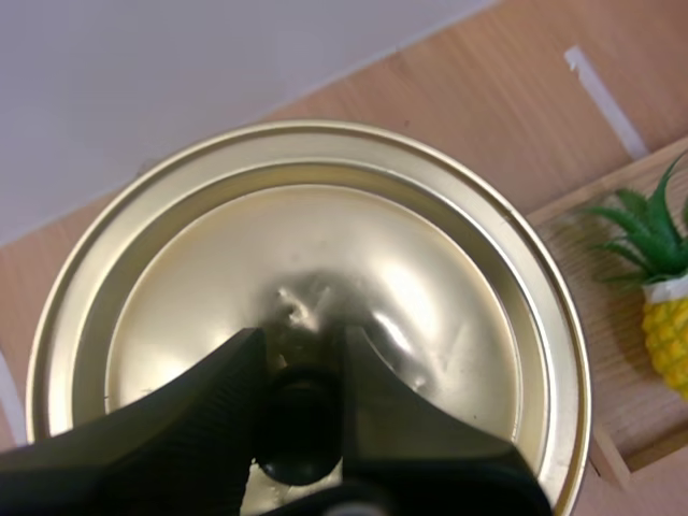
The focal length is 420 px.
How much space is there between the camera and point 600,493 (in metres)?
0.25

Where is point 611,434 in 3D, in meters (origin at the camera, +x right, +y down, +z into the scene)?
(0.154, 0.106, 0.245)

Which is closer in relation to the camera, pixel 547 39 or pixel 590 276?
pixel 590 276

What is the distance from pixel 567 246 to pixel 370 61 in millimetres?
185

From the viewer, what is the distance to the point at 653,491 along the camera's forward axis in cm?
24.6

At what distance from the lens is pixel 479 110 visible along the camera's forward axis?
0.953ft

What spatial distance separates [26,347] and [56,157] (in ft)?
0.42

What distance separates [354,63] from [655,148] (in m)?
0.21

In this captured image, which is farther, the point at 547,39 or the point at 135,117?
the point at 547,39

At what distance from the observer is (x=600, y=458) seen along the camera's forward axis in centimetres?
23.6

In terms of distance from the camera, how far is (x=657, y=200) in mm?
215

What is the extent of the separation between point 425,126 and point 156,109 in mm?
180

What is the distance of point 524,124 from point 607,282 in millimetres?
118

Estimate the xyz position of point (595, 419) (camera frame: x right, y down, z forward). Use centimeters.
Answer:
(13.6, 9.1, 23.1)

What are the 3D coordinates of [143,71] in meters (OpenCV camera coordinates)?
(-0.128, -0.114, 0.254)

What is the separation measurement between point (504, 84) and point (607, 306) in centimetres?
16.5

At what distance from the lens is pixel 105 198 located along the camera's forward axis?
294 millimetres

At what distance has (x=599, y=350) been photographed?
0.25 meters

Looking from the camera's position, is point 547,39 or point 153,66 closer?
point 153,66

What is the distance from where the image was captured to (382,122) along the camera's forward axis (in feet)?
0.96

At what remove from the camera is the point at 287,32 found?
268mm
